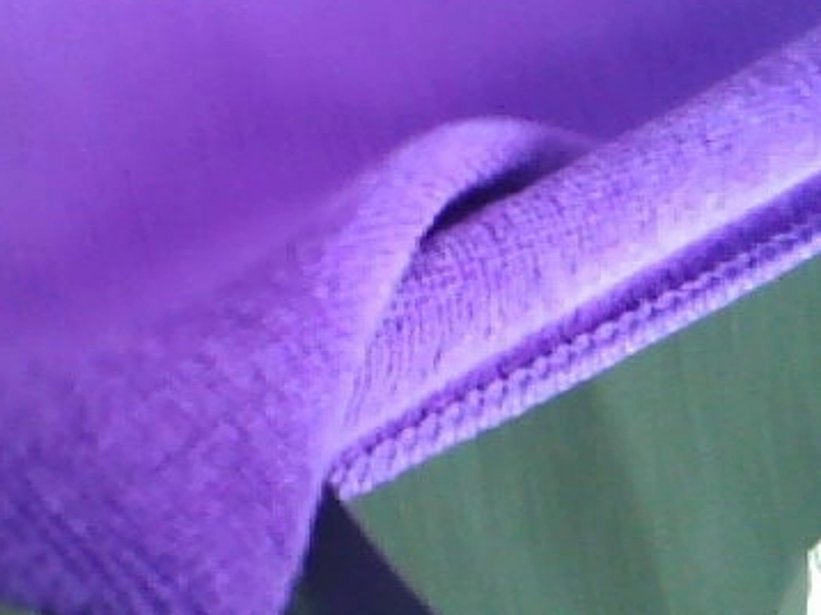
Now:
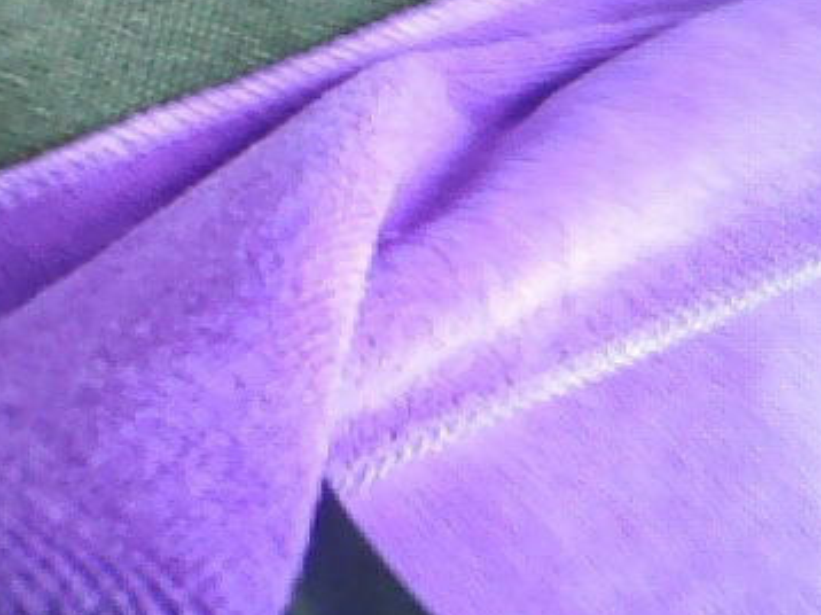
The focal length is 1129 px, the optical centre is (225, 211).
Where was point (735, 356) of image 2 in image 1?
out of view
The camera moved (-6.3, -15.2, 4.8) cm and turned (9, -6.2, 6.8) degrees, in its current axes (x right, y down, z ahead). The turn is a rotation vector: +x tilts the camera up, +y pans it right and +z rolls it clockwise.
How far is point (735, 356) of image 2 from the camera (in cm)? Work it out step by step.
Same point in image 1: out of view, so can't triangulate
Estimated depth ≈ 18.8 cm
